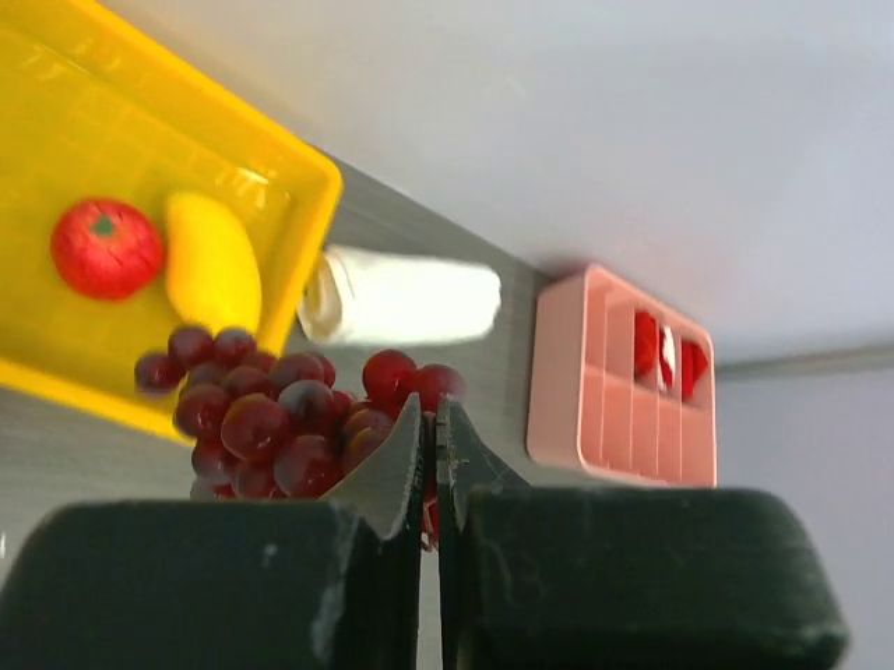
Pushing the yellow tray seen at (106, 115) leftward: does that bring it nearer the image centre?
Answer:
no
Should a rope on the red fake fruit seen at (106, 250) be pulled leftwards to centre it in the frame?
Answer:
no
